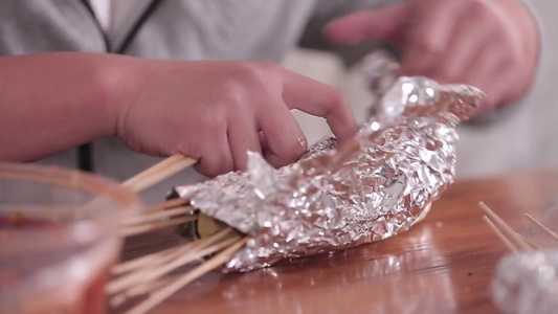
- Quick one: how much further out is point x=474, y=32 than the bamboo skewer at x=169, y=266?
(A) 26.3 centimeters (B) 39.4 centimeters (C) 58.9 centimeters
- A
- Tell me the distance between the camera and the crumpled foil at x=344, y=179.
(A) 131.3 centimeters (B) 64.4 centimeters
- B
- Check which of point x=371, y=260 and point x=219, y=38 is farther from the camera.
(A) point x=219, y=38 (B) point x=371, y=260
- A
